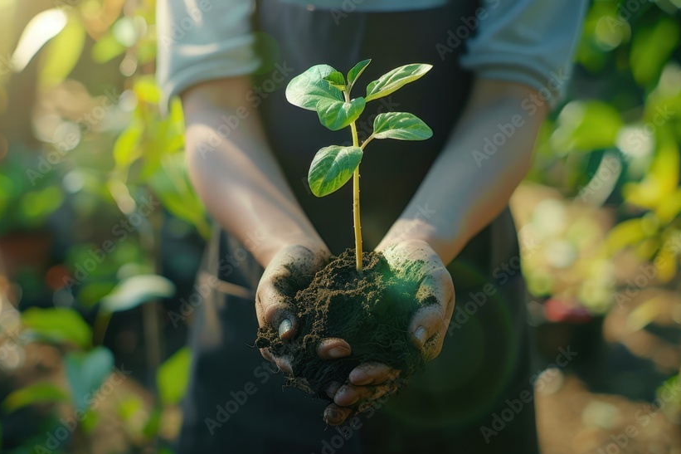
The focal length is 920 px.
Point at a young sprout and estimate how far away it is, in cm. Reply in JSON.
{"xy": [344, 114], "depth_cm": 76.0}
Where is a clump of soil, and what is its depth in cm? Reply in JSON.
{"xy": [350, 320], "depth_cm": 80.6}
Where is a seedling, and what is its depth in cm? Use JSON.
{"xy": [345, 276], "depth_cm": 85.1}
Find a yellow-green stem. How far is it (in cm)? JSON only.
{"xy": [357, 202], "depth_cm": 82.8}
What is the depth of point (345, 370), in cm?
79.3
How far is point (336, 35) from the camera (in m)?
1.00
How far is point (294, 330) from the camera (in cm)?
78.9
